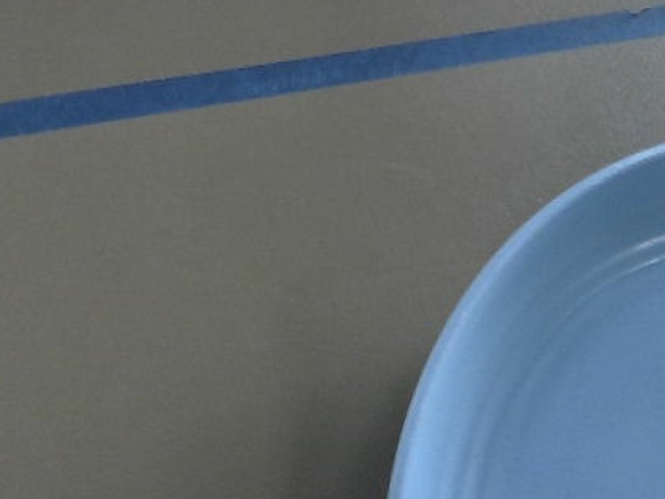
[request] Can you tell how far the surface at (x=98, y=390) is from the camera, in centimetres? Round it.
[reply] Roughly 17 cm.
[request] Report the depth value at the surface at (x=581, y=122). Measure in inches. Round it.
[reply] Roughly 8 in from the viewpoint.
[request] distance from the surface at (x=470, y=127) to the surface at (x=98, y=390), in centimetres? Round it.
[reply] Straight line: 11 cm.
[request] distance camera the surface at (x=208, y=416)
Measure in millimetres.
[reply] It's about 173 mm away.
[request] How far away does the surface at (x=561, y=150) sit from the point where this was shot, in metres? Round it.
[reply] The surface at (x=561, y=150) sits about 0.20 m away.
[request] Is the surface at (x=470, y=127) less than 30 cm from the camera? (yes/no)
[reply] yes
